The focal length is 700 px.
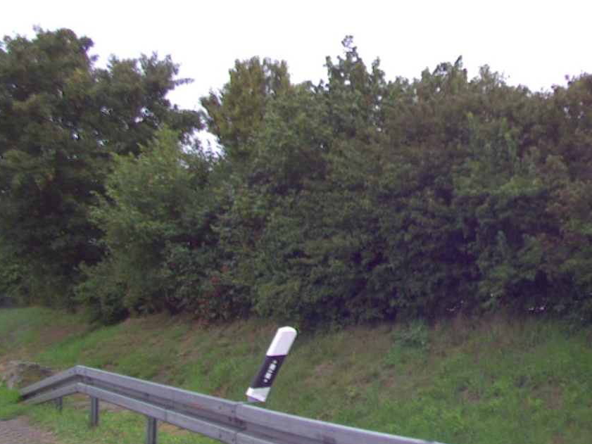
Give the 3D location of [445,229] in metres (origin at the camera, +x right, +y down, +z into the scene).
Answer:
(2.00, 0.08, 9.23)

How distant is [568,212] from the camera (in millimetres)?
7911

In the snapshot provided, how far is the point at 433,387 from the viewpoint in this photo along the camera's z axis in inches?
316

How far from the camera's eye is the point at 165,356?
14.5 m

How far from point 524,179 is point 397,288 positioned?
3.44 m

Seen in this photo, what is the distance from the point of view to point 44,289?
23.4 metres

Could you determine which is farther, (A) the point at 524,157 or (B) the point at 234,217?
(B) the point at 234,217

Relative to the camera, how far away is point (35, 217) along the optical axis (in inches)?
881

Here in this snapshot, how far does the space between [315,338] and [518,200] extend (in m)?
4.28

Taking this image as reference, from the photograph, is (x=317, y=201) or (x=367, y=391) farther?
(x=317, y=201)

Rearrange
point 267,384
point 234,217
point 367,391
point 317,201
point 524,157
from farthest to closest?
point 234,217, point 317,201, point 267,384, point 524,157, point 367,391

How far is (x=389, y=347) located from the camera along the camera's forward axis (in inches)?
380

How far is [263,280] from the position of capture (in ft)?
41.5

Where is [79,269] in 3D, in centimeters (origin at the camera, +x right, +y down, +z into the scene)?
(-557, 127, 1982)

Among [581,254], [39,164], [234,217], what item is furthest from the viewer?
[39,164]

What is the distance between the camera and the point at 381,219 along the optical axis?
10372 millimetres

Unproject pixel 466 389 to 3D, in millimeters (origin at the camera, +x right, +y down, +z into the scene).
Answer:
(1942, 1859, 7756)

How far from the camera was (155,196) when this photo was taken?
58.8 feet

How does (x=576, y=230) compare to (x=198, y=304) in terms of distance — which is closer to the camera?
(x=576, y=230)

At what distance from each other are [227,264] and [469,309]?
671 centimetres

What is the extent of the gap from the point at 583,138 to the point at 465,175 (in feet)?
5.29

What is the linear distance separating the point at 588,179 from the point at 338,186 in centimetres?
468

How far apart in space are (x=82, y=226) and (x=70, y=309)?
303cm
